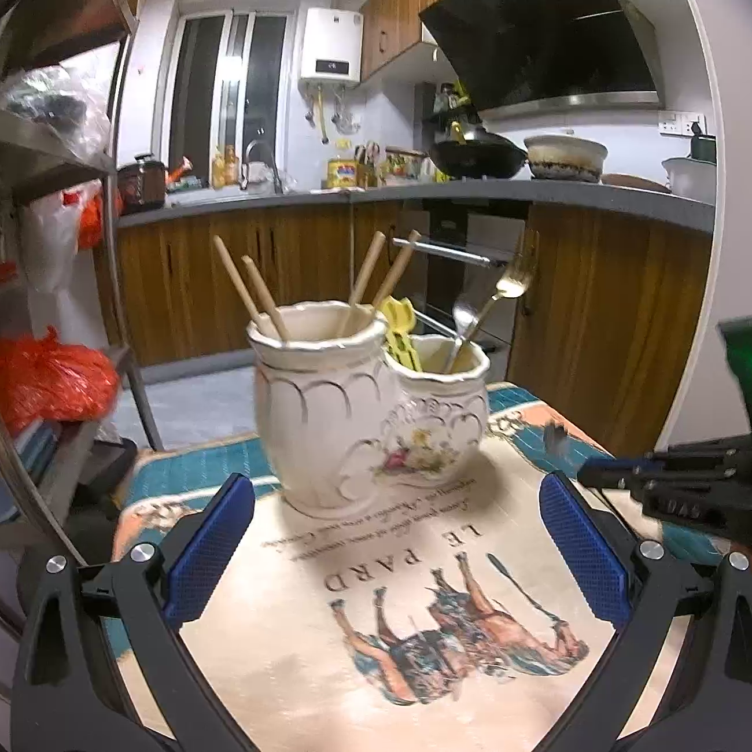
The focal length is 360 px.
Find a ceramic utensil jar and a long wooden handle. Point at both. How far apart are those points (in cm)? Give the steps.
Ceramic utensil jar: pixel (325, 395), depth: about 18.7 cm
Long wooden handle: pixel (258, 322), depth: about 19.6 cm
Gap across the image: about 6.0 cm
Depth gap = 19.6 - 18.7 = 0.9 cm
Total distance = sqrt(gap across the image^2 + depth gap^2) = sqrt(6.0^2 + 0.9^2) = 6.1 cm
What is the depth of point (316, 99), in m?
1.57
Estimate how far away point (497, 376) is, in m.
0.84
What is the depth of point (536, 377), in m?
0.72
